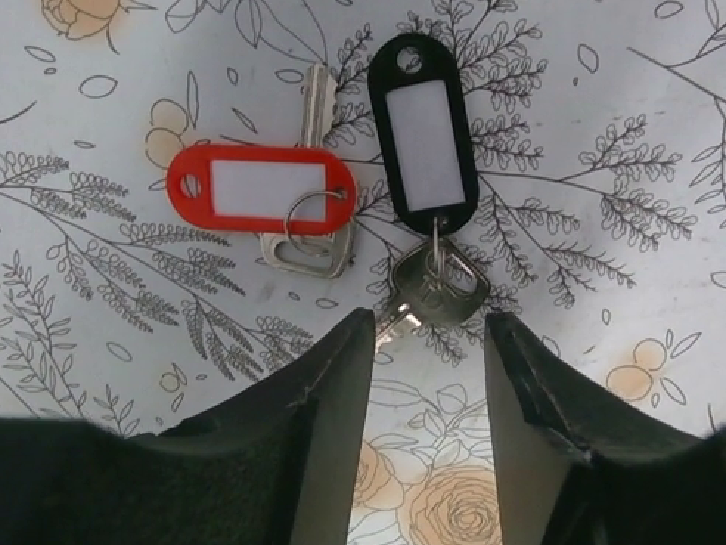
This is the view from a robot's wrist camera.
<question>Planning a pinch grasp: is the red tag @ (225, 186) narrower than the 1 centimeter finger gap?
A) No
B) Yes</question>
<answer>A</answer>
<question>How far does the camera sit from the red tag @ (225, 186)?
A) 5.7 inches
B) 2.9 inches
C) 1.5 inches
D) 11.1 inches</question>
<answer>A</answer>
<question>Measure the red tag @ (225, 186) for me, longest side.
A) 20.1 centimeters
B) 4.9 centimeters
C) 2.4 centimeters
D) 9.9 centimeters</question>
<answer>B</answer>
